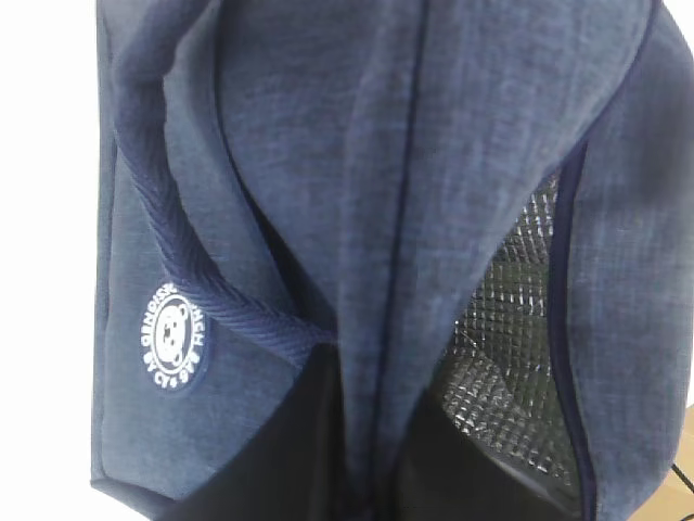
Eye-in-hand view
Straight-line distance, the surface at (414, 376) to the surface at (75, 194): 26.2 centimeters.
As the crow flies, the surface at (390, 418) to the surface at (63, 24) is 29.1 centimeters.
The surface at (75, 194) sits 29.0 centimeters from the camera.
